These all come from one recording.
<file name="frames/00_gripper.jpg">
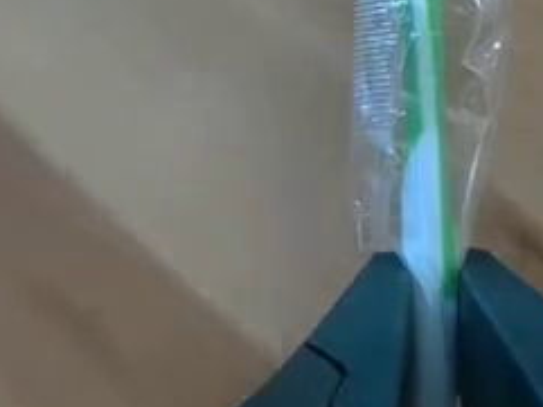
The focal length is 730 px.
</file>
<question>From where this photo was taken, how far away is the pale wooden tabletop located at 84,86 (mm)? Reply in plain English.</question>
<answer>About 144 mm from the camera.</answer>
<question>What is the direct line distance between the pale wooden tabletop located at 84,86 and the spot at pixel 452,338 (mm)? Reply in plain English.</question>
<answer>About 87 mm apart.</answer>
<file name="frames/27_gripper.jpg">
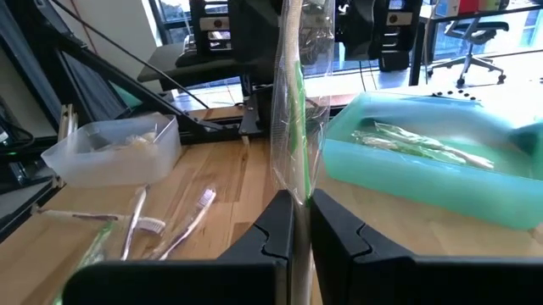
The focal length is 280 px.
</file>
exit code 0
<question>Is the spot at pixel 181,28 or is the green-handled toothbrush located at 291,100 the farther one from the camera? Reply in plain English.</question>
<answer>The spot at pixel 181,28 is more distant.</answer>
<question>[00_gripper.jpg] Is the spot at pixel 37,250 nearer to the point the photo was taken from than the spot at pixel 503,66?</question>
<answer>no</answer>
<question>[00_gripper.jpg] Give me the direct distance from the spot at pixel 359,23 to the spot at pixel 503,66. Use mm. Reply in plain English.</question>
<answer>It's about 25 mm.</answer>
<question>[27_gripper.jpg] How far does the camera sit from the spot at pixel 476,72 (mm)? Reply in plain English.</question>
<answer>Estimated at 2948 mm.</answer>
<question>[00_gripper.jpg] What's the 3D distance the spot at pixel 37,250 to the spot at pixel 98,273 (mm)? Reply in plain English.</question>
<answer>My estimate is 13 mm.</answer>
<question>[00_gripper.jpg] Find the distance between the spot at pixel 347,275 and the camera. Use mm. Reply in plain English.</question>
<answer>Its depth is about 122 mm.</answer>
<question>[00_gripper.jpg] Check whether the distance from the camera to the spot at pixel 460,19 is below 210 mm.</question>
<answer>yes</answer>
